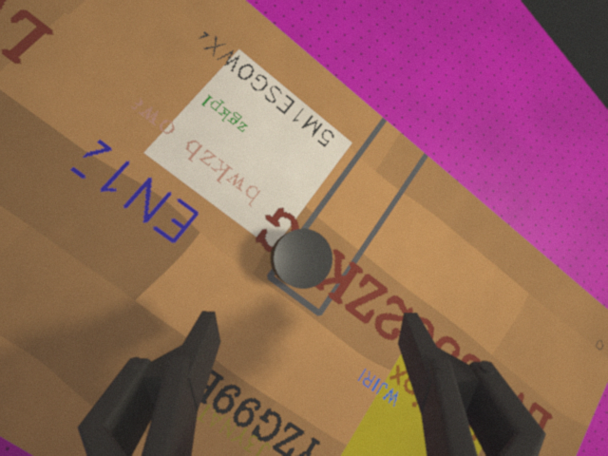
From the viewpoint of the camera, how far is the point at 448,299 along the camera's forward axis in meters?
0.204

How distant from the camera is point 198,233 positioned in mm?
174

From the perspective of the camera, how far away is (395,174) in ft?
0.671

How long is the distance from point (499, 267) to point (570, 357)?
87 millimetres

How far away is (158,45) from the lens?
0.588ft

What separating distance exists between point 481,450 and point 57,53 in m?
0.351

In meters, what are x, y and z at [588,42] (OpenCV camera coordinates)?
(1.205, -0.786, 1.288)

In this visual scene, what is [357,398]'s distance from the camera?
0.185 meters

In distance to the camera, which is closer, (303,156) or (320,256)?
(320,256)

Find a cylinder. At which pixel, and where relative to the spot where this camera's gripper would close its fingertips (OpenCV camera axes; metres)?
(301, 258), offset (-0.003, -0.028, 0.028)

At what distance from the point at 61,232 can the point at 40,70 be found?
0.089 metres

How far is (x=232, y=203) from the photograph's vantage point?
0.180 metres

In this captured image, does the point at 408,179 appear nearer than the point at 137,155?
No

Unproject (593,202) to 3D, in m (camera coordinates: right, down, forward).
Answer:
(0.227, -0.020, 0.239)

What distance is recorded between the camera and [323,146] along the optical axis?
0.195 metres

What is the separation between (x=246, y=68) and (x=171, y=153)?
0.071m

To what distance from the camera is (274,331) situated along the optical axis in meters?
0.179

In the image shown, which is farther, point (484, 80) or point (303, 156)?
point (484, 80)
